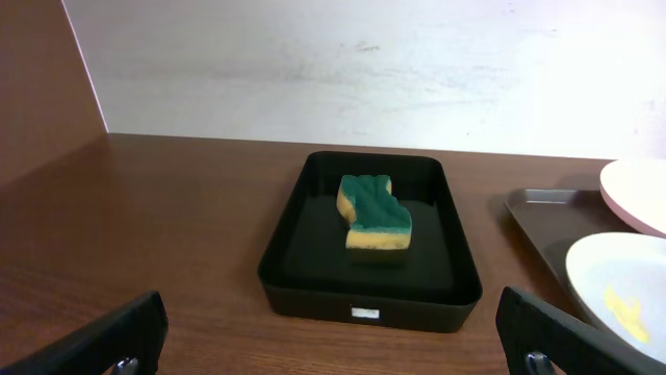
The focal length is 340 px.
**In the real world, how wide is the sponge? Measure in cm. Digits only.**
8.4

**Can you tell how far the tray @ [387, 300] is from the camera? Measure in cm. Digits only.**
26.0

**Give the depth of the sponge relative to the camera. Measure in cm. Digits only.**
38.0

